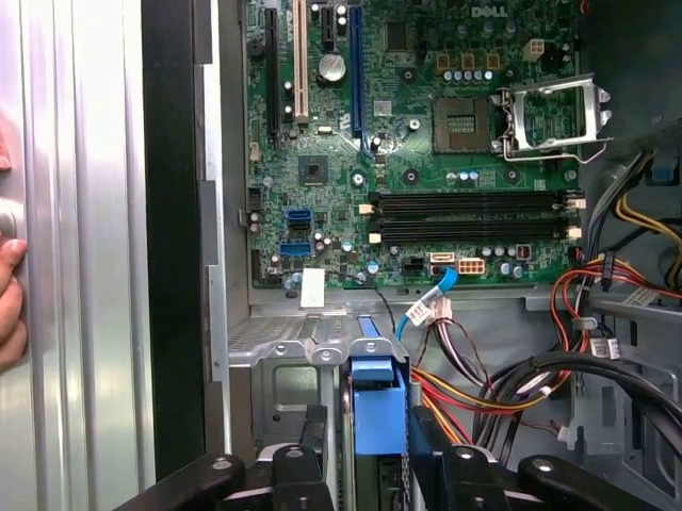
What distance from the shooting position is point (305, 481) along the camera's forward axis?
9.5 cm

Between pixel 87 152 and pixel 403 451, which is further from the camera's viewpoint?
pixel 87 152

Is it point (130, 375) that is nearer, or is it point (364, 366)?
point (364, 366)

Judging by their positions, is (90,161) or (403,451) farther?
(90,161)

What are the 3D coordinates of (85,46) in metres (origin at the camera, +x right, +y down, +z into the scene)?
(-0.201, -0.169, 0.327)

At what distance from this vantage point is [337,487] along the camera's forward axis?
6.88 inches

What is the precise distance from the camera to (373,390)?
17.4cm

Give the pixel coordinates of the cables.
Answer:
(502, 385)

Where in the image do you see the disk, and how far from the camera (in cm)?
[380,402], 17.2 cm

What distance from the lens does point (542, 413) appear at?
1.084 ft

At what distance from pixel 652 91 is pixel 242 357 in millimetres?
279

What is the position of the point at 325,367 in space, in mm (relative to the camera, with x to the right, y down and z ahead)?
(-6, 44, 174)

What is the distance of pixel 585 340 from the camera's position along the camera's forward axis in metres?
0.288

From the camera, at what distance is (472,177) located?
307 mm

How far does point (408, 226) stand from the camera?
308mm

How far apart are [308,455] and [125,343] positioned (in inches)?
10.87

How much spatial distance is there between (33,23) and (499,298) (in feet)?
1.384

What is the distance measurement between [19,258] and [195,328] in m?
0.261

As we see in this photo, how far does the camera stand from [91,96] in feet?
1.076
